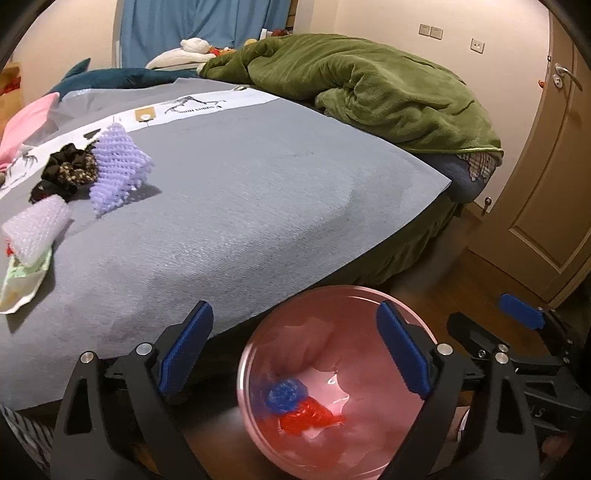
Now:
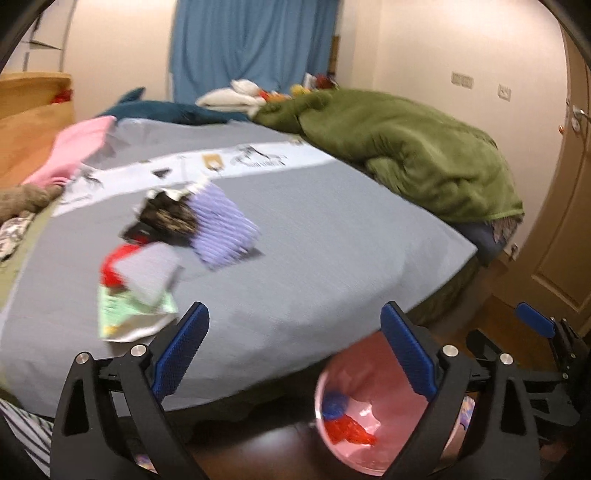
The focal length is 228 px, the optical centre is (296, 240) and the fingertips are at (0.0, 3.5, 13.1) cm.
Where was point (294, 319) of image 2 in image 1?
[177, 269]
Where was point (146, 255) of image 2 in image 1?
[33, 210]
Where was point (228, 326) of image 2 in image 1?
[97, 284]
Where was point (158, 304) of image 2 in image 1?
[39, 264]
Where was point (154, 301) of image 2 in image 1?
[32, 261]
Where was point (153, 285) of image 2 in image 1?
[32, 243]
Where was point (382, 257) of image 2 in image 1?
[319, 185]
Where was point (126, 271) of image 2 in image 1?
[9, 231]
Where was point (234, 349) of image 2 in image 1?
[106, 315]
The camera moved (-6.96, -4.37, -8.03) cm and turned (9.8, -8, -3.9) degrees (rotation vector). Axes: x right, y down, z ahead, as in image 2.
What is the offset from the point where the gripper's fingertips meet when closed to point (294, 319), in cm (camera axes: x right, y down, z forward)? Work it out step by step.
Match in image 1: (177, 269)
Lens distortion: too large to triangulate
Estimated depth ≈ 24.4 cm
Right of the camera ≈ -0.1 cm
Down from the camera ≈ 8.8 cm
From the fingertips = (right, down, depth) − fingertips = (-0.1, 8.8, 24.4) − (0.0, 3.5, 13.1) = (-0.1, 5.3, 11.3) cm
Is that point where the fingertips would close? no
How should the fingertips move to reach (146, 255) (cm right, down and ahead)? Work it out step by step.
Match in image 1: (33, 210)
Lens distortion: too large to triangulate
Estimated depth ≈ 22.6 cm
Right of the camera ≈ -17.6 cm
Down from the camera ≈ 1.7 cm
From the fingertips = (right, down, depth) − fingertips = (-17.6, 1.7, 22.6) − (0.0, 3.5, 13.1) = (-17.6, -1.8, 9.5) cm
Is that point where the fingertips would close? no
